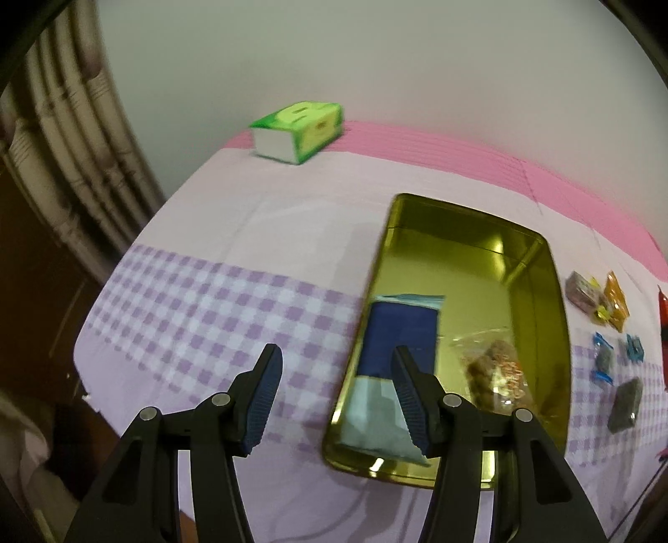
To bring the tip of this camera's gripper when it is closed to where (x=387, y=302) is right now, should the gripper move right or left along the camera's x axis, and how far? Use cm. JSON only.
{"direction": "right", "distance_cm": 3.9}

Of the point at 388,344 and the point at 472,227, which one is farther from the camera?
the point at 472,227

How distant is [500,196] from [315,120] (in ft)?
0.996

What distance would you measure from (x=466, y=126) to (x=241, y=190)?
1.406 ft

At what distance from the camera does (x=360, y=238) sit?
0.883ft

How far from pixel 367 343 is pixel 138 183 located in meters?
0.988

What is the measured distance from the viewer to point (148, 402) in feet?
0.570

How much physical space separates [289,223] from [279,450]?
0.755 feet

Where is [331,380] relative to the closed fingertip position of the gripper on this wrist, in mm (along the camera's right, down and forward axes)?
(-2, 41, 59)

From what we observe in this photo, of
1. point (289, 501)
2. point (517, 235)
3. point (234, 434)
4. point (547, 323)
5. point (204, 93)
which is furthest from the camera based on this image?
point (204, 93)

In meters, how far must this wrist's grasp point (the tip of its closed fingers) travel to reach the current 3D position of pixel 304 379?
0.076

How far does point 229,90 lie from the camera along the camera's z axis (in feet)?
1.440

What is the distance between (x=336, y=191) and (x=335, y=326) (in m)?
0.186

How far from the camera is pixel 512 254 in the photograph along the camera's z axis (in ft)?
0.793

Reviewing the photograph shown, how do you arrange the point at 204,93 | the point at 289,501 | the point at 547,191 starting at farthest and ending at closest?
the point at 204,93 > the point at 547,191 > the point at 289,501

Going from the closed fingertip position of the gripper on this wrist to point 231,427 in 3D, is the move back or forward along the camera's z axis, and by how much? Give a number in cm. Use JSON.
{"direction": "back", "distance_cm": 6.7}

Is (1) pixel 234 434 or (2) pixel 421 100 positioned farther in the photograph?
(2) pixel 421 100

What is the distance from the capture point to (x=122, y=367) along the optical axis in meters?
0.191

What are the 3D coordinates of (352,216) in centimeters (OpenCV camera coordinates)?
(2.0, -7.5, 28.9)

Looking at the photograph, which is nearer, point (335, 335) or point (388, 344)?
point (388, 344)

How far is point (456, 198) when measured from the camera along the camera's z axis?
30.9 centimetres

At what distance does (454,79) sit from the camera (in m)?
0.317

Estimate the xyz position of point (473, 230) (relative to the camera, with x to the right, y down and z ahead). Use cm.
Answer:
(14.7, -5.5, 24.1)

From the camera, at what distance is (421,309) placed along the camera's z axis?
18.5cm

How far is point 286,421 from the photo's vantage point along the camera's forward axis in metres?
0.172

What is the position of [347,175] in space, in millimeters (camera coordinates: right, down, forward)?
(17, -149, 337)

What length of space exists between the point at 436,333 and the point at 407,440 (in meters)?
0.078
